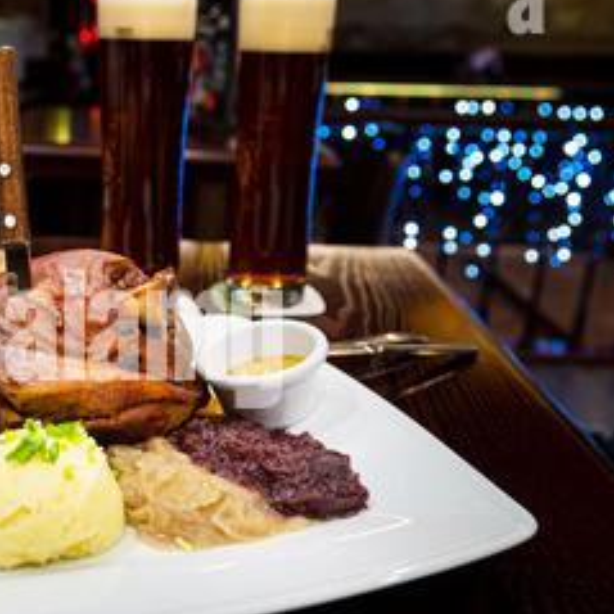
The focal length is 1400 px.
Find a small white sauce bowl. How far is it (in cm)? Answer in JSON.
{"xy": [265, 386], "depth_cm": 69.9}
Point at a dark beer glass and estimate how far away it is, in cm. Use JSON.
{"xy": [278, 137], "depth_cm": 94.4}
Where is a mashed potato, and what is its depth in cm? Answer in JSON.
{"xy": [32, 497], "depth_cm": 58.8}
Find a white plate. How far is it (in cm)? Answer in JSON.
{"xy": [134, 576], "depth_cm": 56.2}
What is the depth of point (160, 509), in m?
0.617
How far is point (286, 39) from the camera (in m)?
0.920
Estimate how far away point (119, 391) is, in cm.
66.7
